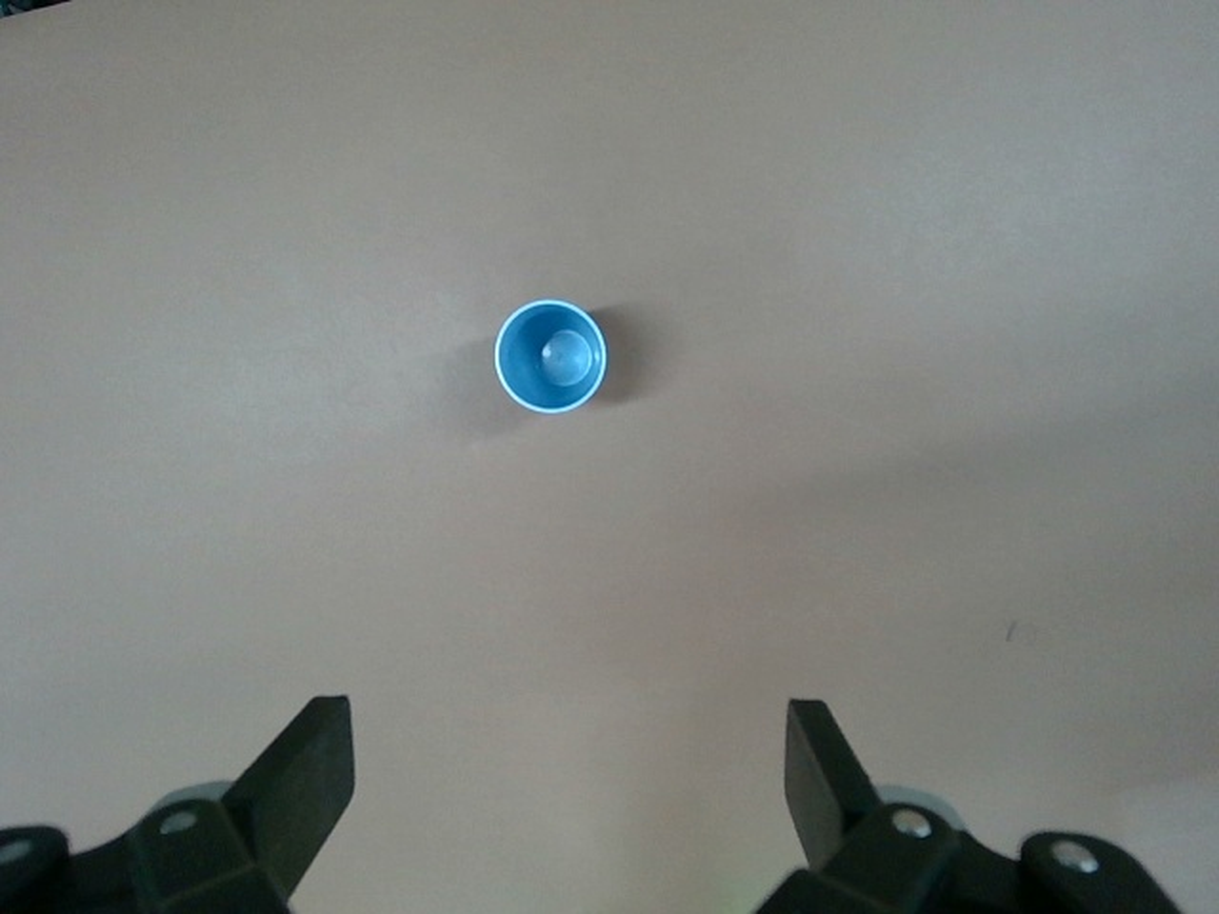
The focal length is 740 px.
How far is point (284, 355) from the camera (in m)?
0.618
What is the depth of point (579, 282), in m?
0.606
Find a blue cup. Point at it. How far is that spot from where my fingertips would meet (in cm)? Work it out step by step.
Where the fingertips would meet: at (569, 744), depth ≈ 16.4 cm
Blue cup: at (553, 353), depth ≈ 59.8 cm
Ahead = object depth - fingertip depth = 59.8 - 16.4 = 43.4 cm
Right of the fingertips ≈ -4.0 cm
Down from the fingertips ≈ -15.3 cm
Straight-line distance = √(ahead² + right² + down²) = √(43.4² + (-4.0)² + (-15.3)²) = 46.2 cm
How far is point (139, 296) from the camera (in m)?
0.612
